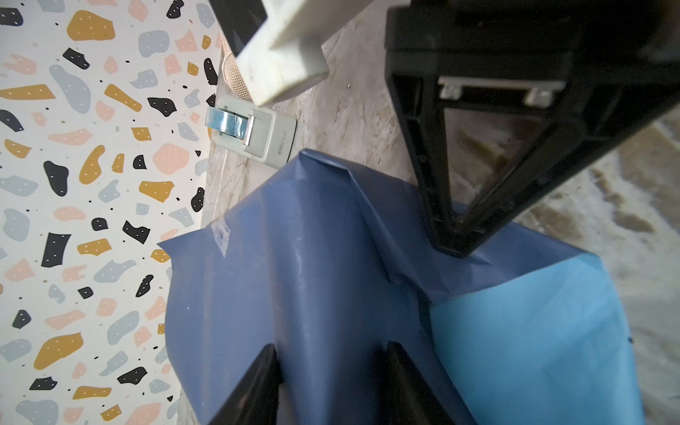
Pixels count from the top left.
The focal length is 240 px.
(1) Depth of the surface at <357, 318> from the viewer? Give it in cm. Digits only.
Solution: 8
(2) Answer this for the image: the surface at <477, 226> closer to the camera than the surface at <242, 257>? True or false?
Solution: True.
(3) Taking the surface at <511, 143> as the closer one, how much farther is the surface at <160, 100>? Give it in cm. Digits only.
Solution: 35
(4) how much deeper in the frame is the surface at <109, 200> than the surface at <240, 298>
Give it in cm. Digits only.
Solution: 30
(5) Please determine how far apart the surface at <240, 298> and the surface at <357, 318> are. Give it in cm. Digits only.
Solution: 7
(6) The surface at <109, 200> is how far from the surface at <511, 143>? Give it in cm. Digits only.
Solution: 58
